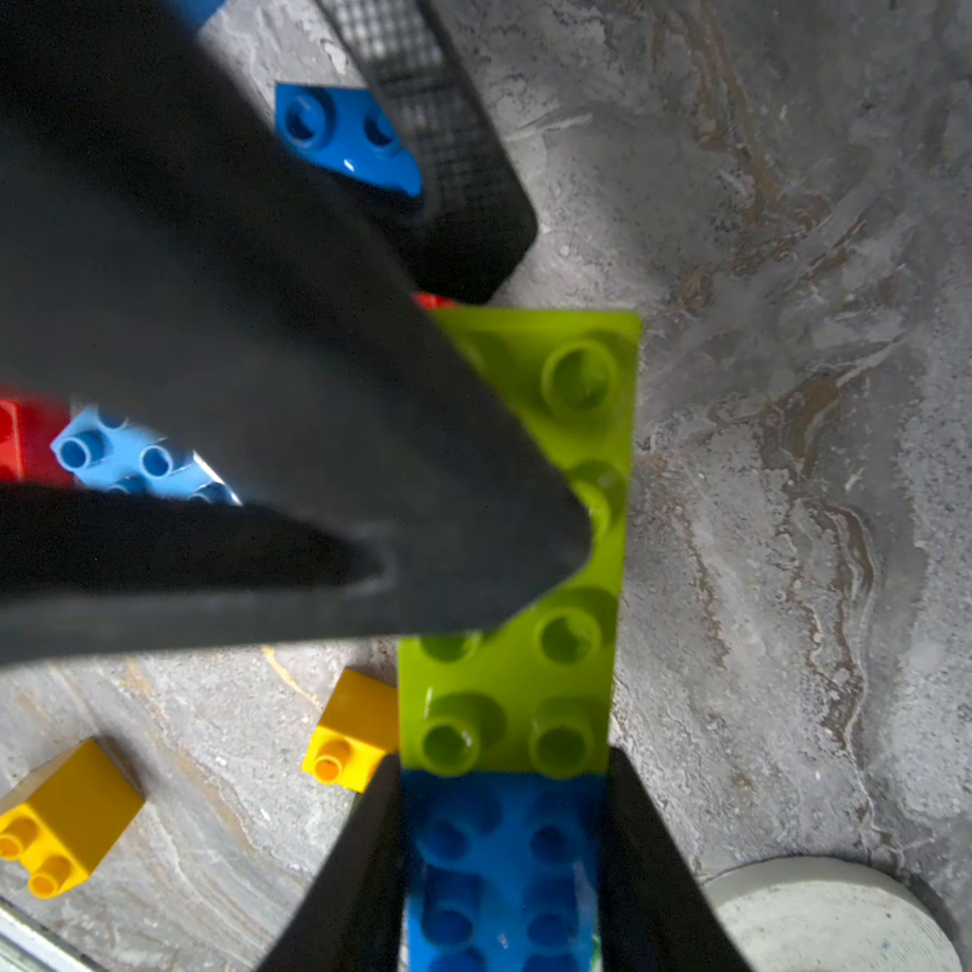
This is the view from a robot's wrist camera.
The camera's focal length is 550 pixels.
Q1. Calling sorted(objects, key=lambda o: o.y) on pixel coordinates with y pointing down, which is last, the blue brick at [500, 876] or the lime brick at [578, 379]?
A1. The blue brick.

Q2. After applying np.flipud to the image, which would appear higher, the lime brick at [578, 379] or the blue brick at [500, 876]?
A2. The blue brick.

